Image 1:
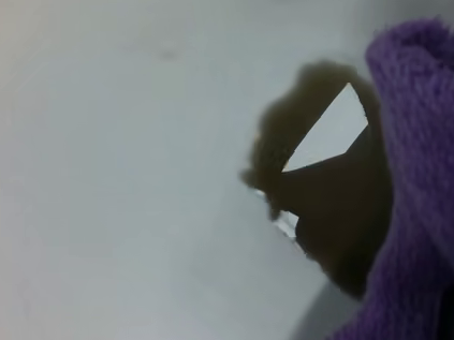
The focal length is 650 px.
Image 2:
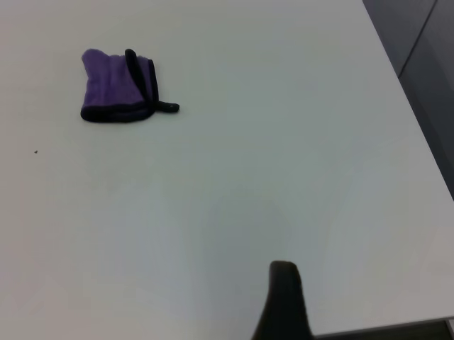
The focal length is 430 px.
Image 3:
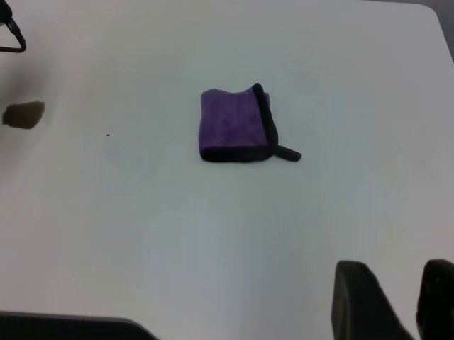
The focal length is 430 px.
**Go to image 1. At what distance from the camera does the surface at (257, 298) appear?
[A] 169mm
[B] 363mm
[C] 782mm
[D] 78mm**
A

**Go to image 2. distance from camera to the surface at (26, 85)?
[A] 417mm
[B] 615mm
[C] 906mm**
B

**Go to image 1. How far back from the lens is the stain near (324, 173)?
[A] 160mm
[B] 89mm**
A

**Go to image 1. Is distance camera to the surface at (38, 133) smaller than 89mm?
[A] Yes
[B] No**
B

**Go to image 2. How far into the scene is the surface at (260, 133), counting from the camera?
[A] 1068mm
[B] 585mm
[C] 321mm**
B

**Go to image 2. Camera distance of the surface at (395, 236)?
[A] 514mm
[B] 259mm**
A

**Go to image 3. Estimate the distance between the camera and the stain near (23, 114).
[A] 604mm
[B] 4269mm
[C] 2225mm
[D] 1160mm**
A

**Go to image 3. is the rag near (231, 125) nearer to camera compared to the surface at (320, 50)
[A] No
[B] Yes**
B

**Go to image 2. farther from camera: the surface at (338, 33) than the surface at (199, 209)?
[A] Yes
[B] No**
A

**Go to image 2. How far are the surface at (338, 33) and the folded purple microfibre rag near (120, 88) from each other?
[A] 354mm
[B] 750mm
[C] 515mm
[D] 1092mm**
A

